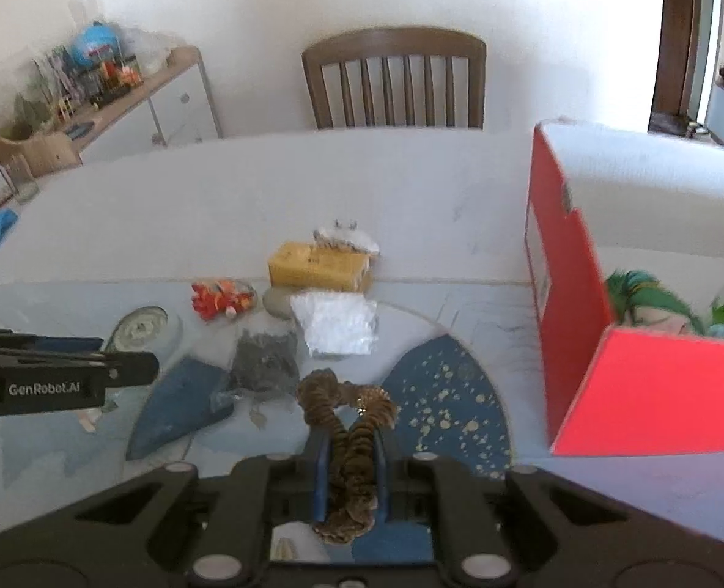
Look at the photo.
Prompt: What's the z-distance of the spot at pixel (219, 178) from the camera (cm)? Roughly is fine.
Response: 53

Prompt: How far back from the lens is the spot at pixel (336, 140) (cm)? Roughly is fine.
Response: 56

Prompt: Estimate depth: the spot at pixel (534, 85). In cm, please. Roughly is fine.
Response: 109

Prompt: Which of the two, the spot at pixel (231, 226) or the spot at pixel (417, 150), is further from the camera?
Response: spot at pixel (417, 150)

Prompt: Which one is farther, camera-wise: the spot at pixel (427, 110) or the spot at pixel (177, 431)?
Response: spot at pixel (427, 110)

